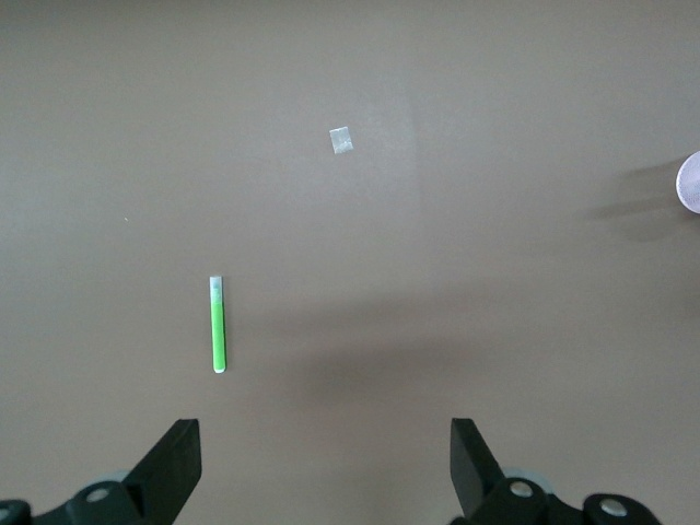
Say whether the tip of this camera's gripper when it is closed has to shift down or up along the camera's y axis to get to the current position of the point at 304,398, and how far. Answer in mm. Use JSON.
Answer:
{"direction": "down", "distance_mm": 120}

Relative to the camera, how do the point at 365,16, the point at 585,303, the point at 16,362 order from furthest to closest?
the point at 16,362 → the point at 585,303 → the point at 365,16

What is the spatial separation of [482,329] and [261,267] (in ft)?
1.005

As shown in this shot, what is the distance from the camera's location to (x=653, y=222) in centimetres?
53.9

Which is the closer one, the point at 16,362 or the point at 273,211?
the point at 273,211

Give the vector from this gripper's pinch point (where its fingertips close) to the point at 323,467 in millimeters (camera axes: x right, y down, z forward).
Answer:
(-33, 222, 435)

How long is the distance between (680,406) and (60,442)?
872 millimetres

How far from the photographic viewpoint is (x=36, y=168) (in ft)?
1.837

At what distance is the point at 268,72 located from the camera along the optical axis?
0.534m

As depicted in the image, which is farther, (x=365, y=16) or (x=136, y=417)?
(x=136, y=417)

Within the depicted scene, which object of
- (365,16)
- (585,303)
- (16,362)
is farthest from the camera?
(16,362)

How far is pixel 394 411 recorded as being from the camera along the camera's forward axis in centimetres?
58.5

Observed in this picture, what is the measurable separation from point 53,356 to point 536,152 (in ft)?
2.336

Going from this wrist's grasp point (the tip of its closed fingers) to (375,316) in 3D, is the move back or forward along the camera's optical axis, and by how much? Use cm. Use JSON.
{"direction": "forward", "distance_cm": 40.4}

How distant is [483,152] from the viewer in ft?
1.759

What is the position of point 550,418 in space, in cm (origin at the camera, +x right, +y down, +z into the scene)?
(27.1, 20.7, 57.7)

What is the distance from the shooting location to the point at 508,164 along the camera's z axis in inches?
21.13

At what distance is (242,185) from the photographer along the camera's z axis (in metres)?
0.553

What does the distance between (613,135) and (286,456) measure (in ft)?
2.002

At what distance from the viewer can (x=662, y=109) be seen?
20.56 inches

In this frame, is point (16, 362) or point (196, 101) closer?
point (196, 101)

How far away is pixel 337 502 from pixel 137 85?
0.630m

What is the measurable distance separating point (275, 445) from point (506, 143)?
514mm

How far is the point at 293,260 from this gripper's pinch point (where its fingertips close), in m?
0.411

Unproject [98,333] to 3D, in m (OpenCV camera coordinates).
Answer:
(-0.355, 0.092, 0.587)

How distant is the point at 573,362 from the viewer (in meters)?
0.566

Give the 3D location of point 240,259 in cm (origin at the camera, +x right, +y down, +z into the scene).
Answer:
(-15.1, -1.0, 56.6)
